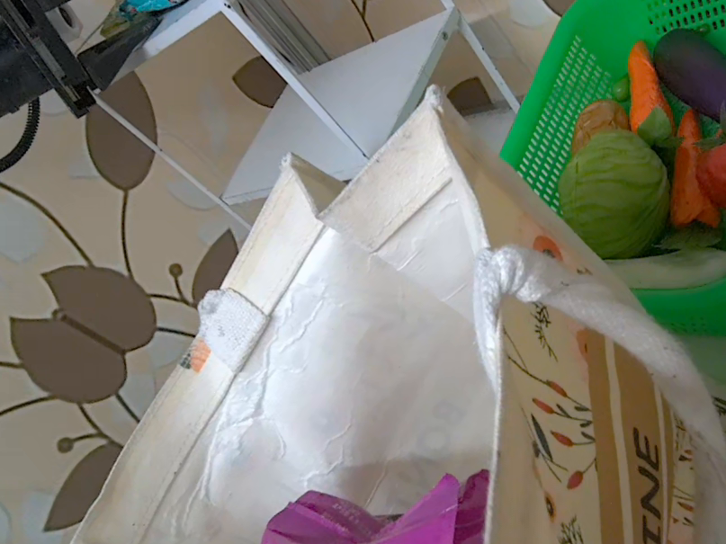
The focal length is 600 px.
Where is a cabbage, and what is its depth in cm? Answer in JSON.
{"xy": [615, 184], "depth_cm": 44.8}
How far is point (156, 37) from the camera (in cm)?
51.0
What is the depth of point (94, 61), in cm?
49.5
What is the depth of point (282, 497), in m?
0.35
